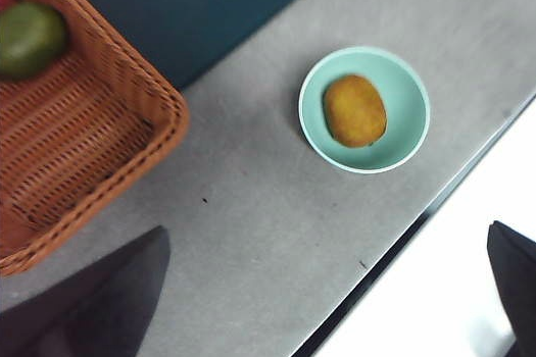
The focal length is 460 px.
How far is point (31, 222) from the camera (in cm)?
40.1
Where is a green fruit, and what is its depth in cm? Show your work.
Position in the image: (31, 38)
Opposite edges: (31, 2), (31, 77)
Apparent size = 77 − 2 = 75 px
True size ≈ 6.5 cm
Distance = focal length × true size ÷ apparent size = 460 × 6.5 ÷ 75 = 39.9 cm
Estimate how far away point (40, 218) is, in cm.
40.5
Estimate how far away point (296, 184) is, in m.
0.45
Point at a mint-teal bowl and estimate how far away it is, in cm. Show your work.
Position in the image: (398, 84)
Opposite edges: (298, 110), (430, 110)
Apparent size = 430 − 298 = 132 px
True size ≈ 12.2 cm
Distance = focal length × true size ÷ apparent size = 460 × 12.2 ÷ 132 = 42.5 cm
